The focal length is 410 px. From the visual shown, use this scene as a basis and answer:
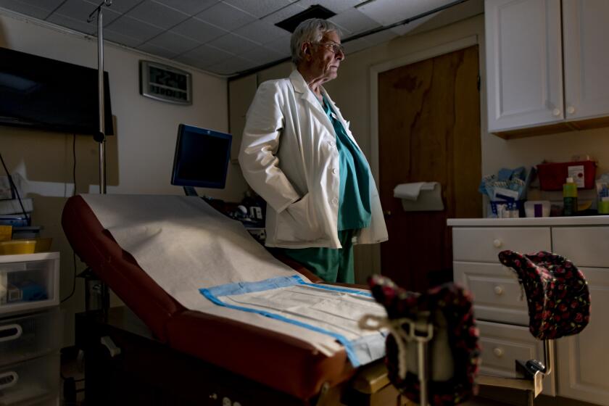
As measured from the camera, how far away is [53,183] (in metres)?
2.67

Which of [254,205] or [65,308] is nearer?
[254,205]

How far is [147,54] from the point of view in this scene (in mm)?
3201

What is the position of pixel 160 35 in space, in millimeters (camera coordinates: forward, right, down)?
(2895, -1014, -1177)

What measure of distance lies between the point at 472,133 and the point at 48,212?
2740 mm

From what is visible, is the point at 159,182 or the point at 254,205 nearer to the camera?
the point at 254,205

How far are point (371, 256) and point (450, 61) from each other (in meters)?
1.44

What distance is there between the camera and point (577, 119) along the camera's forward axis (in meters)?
1.97

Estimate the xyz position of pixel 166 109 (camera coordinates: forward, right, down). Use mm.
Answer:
(3309, -1112, -750)

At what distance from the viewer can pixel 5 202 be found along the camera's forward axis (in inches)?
94.0

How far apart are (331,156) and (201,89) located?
8.11 ft

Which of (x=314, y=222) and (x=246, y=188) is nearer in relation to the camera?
(x=314, y=222)

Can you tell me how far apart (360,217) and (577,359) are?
1.11 m

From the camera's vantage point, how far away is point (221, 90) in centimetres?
376

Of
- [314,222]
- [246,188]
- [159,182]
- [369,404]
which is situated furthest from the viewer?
[246,188]

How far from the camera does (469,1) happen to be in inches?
95.6

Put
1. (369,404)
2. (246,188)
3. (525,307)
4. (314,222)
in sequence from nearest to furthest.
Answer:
(369,404), (314,222), (525,307), (246,188)

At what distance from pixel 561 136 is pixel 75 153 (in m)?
3.00

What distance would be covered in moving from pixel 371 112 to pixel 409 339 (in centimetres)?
258

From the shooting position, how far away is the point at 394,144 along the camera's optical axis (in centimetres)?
293

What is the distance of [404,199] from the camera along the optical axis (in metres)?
2.84

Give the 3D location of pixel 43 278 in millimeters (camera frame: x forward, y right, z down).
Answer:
(1690, -1075, 309)

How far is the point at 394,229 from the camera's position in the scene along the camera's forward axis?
2.90 meters
